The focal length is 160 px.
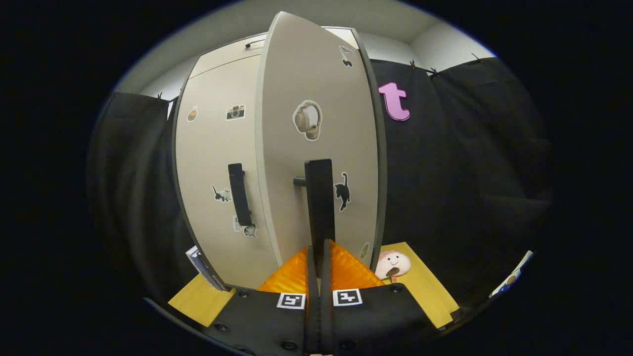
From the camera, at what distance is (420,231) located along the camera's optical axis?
0.889 m

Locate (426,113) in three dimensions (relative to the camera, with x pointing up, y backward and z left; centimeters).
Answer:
(50.3, -76.1, -71.1)

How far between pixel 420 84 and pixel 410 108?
28.2 centimetres

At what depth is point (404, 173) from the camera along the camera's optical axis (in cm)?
84.7

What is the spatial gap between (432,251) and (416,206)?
53.4 centimetres

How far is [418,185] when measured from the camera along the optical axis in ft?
2.783

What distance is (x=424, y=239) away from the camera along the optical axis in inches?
35.09

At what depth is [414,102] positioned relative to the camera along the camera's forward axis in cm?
75.8

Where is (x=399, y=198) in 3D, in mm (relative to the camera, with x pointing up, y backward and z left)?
(-115, -875, -501)

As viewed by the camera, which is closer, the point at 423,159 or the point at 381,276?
the point at 381,276

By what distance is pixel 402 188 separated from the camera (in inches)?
33.99

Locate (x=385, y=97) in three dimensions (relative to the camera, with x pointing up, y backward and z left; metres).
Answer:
(0.580, -0.769, -0.412)

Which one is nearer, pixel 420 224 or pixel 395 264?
pixel 395 264

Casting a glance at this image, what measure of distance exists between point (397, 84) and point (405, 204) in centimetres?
89.4

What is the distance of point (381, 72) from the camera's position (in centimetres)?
73.5

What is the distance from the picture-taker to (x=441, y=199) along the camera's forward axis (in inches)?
32.79

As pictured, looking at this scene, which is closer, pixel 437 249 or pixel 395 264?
pixel 395 264

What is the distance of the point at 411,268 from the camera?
0.611 m

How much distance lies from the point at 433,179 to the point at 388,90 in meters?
0.706

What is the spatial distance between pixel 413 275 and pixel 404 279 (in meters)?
0.063

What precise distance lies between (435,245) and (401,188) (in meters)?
0.672
